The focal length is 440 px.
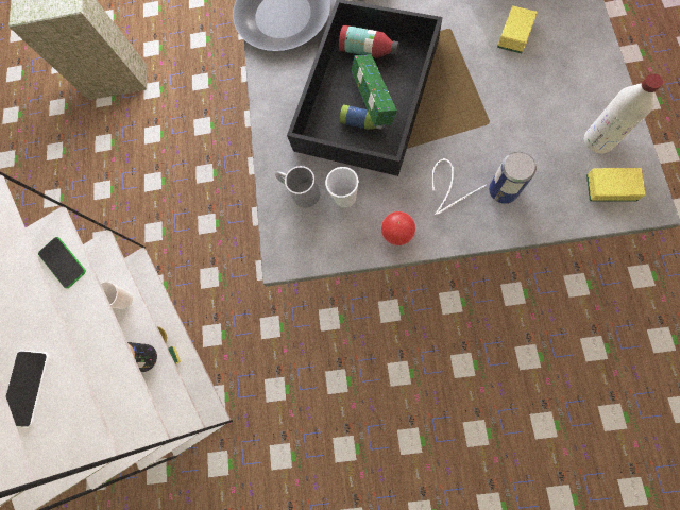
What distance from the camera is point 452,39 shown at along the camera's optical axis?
1099 millimetres

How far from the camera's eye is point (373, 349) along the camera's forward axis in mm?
1614

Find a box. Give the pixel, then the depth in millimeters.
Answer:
[373,90], 992 millimeters

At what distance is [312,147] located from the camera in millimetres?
1009

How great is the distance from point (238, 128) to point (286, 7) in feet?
2.627

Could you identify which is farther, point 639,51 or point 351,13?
point 639,51

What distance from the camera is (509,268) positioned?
5.376 ft

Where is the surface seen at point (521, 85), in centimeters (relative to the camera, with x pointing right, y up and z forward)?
(43.0, 40.2, 104.9)

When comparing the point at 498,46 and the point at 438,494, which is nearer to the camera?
the point at 498,46

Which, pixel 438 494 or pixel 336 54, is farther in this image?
pixel 438 494

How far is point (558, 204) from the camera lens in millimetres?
967

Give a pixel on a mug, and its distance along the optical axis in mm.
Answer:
[300, 184], 1037 mm

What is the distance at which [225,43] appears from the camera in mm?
2027

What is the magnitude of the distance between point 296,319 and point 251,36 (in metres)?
0.966

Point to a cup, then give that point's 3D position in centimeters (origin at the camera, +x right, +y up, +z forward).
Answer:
(342, 186), at (0.6, 15.7, 101.3)

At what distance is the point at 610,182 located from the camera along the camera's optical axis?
0.934 m

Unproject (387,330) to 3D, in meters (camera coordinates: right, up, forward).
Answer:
(0.174, -0.279, 1.625)

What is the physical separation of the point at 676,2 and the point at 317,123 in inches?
71.24

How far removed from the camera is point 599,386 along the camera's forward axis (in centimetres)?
150.7

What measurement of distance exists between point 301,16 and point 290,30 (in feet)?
0.161

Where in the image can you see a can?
[512,176]
